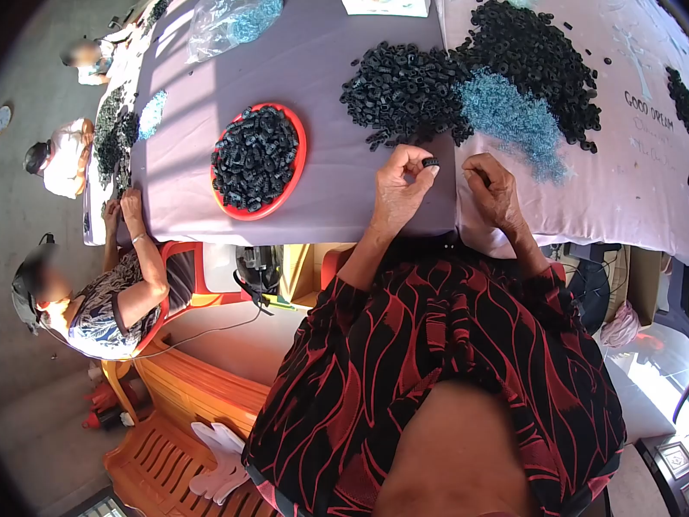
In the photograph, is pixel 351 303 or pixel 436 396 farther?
pixel 351 303

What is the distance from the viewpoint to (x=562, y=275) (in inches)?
13.92

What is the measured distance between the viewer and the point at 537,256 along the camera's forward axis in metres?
0.311

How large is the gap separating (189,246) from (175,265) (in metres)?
0.085

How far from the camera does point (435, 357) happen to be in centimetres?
20.1

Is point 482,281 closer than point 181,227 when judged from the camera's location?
Yes

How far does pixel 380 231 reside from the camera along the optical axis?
336 mm

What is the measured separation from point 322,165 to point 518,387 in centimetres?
41.6

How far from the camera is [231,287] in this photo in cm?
160.4

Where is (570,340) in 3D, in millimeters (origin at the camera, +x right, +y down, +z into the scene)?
(294, 105, 240)

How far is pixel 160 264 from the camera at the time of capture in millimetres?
644

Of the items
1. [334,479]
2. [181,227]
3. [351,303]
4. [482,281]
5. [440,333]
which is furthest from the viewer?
[181,227]

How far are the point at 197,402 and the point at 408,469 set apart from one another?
4.244ft

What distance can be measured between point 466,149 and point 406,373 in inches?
13.71

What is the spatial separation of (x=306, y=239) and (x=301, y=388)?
0.290m

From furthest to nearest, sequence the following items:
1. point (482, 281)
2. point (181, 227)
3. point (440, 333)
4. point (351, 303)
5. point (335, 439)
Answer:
point (181, 227)
point (351, 303)
point (482, 281)
point (440, 333)
point (335, 439)

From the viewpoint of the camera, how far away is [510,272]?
44.1 centimetres

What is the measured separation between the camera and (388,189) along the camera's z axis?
1.012 feet

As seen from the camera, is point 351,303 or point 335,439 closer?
point 335,439

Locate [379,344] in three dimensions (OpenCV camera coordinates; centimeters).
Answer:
(3.1, 7.8, 23.1)

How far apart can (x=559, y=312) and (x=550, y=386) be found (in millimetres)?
191

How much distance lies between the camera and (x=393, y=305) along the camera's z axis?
0.272m

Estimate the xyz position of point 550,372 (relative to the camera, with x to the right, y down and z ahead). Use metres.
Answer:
(0.185, 0.102, 0.170)
